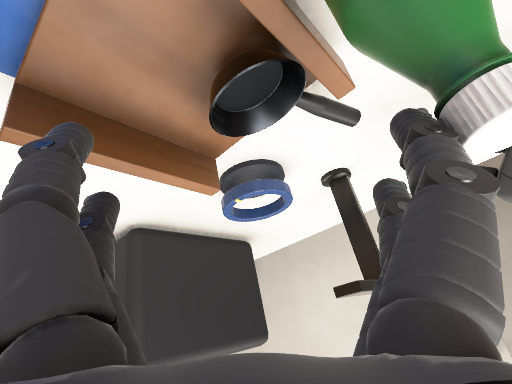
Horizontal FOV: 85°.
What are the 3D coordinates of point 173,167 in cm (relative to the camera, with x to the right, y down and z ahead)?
(-9.6, -2.8, 32.2)

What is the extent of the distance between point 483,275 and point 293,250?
1373 mm

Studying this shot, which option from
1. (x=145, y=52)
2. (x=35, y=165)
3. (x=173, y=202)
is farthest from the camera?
(x=173, y=202)

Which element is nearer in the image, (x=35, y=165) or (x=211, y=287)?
(x=35, y=165)

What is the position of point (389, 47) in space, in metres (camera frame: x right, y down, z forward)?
(0.057, -0.062, 0.120)

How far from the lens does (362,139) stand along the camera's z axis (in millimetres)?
454

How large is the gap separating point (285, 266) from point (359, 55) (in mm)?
1212

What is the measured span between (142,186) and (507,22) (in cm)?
51.1

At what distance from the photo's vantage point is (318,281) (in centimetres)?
126.1

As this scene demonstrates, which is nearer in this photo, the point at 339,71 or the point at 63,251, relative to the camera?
the point at 63,251

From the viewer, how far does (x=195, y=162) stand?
1.163ft

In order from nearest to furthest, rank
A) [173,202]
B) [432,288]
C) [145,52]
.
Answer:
1. [432,288]
2. [145,52]
3. [173,202]

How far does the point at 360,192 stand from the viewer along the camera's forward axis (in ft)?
2.150

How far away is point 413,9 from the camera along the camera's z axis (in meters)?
0.107

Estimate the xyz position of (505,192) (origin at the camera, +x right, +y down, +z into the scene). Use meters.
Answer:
(0.207, 0.000, 0.231)

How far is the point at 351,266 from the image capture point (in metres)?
1.176

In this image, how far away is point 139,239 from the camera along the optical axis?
54.9 cm

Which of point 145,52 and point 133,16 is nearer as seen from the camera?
point 133,16

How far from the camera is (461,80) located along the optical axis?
3.74 inches

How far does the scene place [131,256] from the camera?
1.740ft

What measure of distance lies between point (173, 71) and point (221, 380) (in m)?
0.269

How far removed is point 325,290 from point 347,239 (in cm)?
24.7

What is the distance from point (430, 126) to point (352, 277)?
1.178 metres
